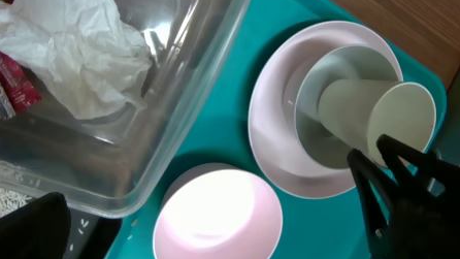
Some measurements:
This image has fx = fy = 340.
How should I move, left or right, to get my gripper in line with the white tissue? The white tissue lies to the gripper's left.
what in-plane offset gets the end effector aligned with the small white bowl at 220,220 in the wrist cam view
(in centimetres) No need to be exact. For a straight-on approach to the small white bowl at 220,220, shift the end effector 1cm left and 19cm down.
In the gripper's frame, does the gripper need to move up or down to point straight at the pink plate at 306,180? To aim directly at the pink plate at 306,180, the end effector must shift, in its own frame, down.
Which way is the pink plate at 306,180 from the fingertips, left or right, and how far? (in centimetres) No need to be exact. To be in line with the pink plate at 306,180, the fingertips should slide 8cm right.
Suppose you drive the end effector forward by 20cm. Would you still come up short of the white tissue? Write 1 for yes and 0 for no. 0
